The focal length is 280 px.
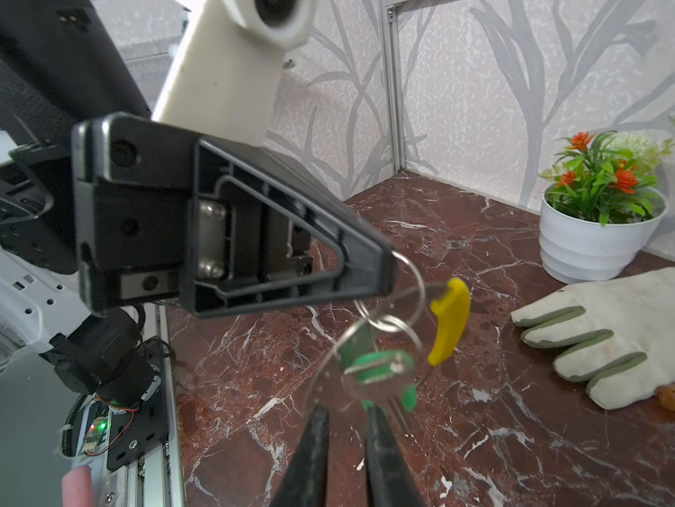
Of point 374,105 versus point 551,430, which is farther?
point 374,105

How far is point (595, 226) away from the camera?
34.4 cm

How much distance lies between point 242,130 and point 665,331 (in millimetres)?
498

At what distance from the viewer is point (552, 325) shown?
35.7 centimetres

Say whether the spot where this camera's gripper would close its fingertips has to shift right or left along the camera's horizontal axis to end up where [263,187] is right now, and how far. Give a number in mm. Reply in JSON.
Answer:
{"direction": "left", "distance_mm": 26}

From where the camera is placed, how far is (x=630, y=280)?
1.265ft

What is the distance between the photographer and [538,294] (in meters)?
0.423

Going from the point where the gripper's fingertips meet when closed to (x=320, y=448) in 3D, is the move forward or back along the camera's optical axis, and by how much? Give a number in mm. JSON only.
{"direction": "back", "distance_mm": 22}

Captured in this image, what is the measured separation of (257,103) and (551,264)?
0.473m

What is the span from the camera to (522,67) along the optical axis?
1.714 ft

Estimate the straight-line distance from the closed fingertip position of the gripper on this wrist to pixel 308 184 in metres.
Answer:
0.076

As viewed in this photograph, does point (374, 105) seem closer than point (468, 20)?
No

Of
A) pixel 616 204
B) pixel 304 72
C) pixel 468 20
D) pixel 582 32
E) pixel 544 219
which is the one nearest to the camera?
pixel 616 204

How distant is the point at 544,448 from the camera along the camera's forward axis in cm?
28.3

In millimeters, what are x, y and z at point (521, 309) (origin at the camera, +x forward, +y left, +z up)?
(395, -258, -73)

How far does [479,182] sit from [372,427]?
740 millimetres

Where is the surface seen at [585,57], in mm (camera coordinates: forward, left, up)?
(445, -391, 290)

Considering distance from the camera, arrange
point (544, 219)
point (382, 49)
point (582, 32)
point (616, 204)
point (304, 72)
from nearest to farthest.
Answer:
point (616, 204)
point (544, 219)
point (582, 32)
point (304, 72)
point (382, 49)

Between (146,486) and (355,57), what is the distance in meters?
0.863

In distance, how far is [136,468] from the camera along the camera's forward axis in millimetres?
355

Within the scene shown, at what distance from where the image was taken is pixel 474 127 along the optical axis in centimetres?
65.2

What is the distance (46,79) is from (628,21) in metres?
0.639

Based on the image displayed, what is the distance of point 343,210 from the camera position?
0.093 meters

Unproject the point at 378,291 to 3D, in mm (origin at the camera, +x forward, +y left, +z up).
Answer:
(82, -12, -10)

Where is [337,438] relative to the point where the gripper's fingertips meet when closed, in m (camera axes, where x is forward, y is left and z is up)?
(0.236, 0.001, -0.150)

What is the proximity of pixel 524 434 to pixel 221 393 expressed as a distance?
38.4cm

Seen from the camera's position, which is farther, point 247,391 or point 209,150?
point 247,391
